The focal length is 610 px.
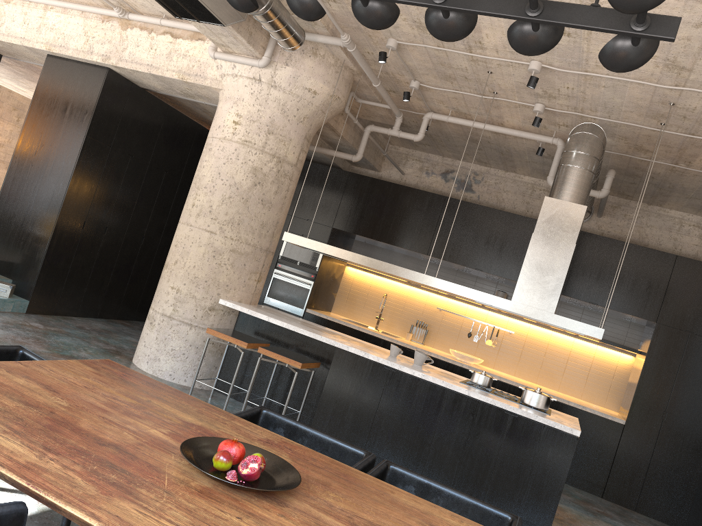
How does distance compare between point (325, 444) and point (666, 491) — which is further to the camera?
point (666, 491)

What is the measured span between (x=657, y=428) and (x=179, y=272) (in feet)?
18.7

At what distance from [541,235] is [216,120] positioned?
3.50 m

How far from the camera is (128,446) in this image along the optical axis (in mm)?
2045

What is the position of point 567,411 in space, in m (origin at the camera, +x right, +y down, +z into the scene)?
(2.64, 1.82, 7.41)

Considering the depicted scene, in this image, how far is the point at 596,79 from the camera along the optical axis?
5.17m

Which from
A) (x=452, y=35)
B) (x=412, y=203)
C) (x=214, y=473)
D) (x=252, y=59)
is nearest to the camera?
(x=214, y=473)

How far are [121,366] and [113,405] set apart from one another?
678 millimetres

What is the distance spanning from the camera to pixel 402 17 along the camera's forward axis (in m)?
5.18

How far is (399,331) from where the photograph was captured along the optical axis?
9.26m

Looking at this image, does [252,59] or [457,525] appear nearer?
[457,525]

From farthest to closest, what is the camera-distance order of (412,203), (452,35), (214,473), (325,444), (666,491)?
1. (412,203)
2. (666,491)
3. (325,444)
4. (452,35)
5. (214,473)

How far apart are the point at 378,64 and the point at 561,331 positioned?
455cm

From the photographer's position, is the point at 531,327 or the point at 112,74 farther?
the point at 531,327

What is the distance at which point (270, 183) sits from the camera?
628 cm

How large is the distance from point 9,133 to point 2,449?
1640cm

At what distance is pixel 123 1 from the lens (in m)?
6.57

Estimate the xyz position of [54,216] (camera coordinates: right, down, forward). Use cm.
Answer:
(-344, -55, 706)

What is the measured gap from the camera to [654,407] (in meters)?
7.11

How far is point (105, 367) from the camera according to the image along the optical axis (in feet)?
9.61

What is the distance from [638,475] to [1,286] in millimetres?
7570

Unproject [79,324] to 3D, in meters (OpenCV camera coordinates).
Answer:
(-3.28, 0.75, 7.36)

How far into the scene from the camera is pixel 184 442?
2.13 m
